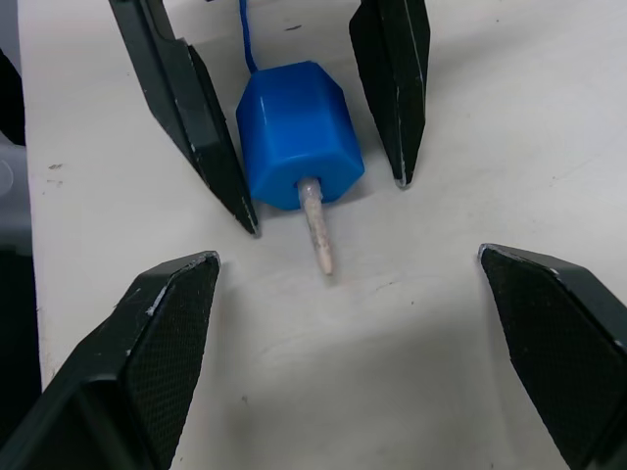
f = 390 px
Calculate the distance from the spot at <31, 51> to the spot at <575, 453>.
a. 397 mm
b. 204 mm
b
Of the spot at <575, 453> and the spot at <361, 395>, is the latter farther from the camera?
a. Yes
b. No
a
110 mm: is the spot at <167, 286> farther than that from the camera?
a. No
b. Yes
a
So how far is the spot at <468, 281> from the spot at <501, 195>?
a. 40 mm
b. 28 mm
b
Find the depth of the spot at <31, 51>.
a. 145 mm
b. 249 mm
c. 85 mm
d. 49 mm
a
